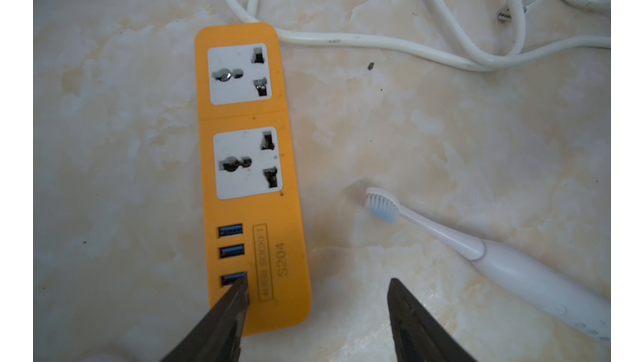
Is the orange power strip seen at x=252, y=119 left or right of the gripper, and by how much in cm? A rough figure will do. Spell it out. left four centimetres
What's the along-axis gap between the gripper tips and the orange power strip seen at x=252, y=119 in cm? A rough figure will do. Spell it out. five centimetres
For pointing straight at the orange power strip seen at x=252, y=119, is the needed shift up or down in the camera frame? up
